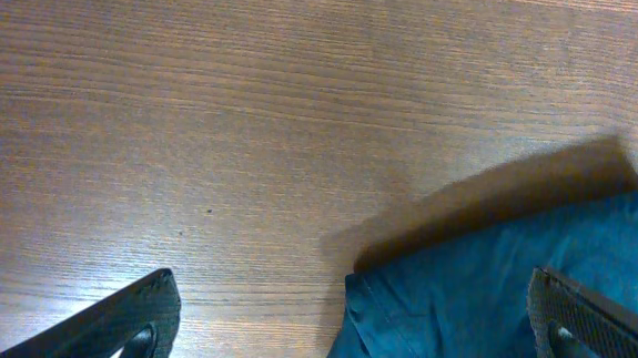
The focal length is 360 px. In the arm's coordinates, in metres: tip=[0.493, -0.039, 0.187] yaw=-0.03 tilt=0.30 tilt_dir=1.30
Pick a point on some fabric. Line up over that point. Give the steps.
Fabric: at (435, 306)
Spot straight below the gripper: (338, 162)
Offset right in the picture ≈ 0.073 m
Offset up in the picture ≈ -0.107 m
Picture right, in the arm's axes = (cos(yaw), sin(yaw)) = (cos(-0.03), sin(-0.03)) = (1.000, -0.030)
Picture up, in the arm's axes = (-sin(yaw), cos(yaw)) = (0.030, 1.000)
Move = offset right × picture right + offset up × picture up = 0.073 × (1.000, -0.030) + (-0.107) × (0.030, 1.000) = (0.070, -0.109) m
Target = tip + move = (0.493, -0.039) + (0.070, -0.109) = (0.563, -0.148) m
Distance to move = √(0.070² + (-0.109)²) = 0.130 m
Already lined up (within 0.02 m)? 0.130 ≥ 0.02, so no
